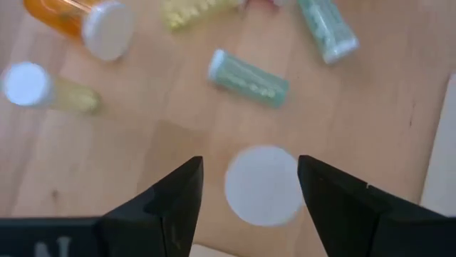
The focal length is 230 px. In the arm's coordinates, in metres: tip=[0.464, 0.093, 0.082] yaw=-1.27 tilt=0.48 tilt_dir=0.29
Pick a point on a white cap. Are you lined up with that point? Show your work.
White cap: at (261, 186)
Where the gripper would land: (245, 165)
Gap right in the image ≈ 0.009 m
Gap up in the image ≈ -0.011 m
Image right, in the arm's axes = (cos(yaw), sin(yaw)) = (cos(-1.27), sin(-1.27)) = (0.296, -0.955)
Image up, in the arm's axes = (-sin(yaw), cos(yaw)) = (0.955, 0.296)
Move = gap right × image right + gap up × image up = 0.009 × (0.296, -0.955) + (-0.011) × (0.955, 0.296) = (-0.008, -0.012) m
New position = tip + move = (0.464, 0.093) + (-0.008, -0.012) = (0.456, 0.081) m
Distance to move = √((-0.008)² + (-0.012)²) = 0.014 m
Lined up (within 0.02 m)? 0.014 < 0.02, so yes
